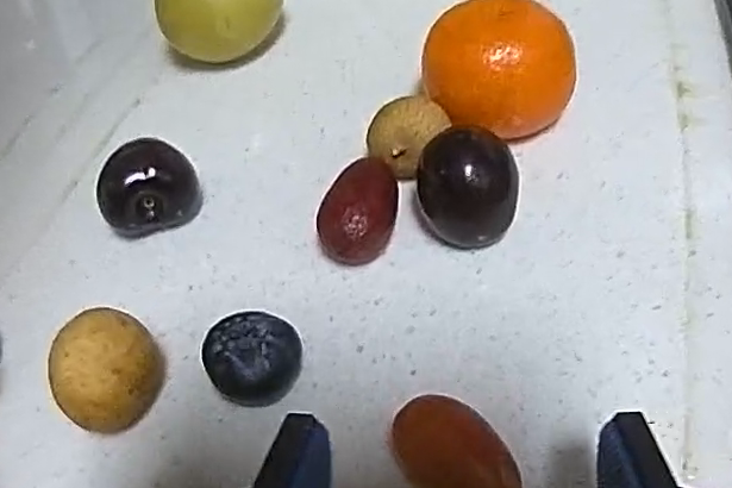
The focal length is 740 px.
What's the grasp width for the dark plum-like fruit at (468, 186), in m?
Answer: About 0.026 m, judging by the image.
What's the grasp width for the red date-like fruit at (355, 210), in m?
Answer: About 0.019 m, judging by the image.
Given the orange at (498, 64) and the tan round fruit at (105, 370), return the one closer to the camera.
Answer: I'd say the tan round fruit.
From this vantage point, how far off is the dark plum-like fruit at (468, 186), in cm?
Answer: Maybe 17.5 cm.
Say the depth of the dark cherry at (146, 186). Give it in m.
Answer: Estimated at 0.185 m.
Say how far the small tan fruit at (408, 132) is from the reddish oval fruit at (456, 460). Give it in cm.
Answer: Somewhere around 9.3 cm.
